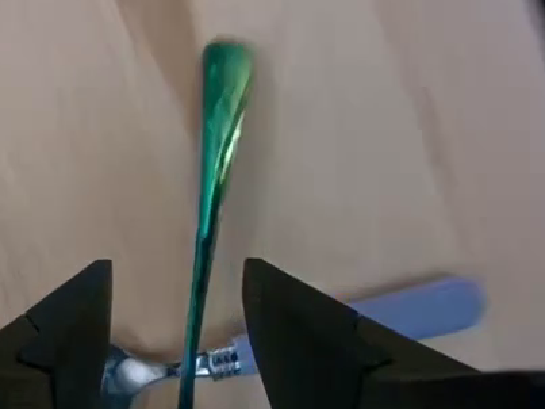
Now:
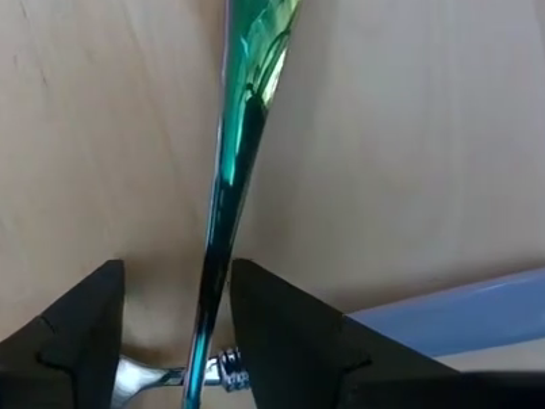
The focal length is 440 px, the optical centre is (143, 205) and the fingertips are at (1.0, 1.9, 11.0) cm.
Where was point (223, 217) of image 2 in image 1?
[206, 232]
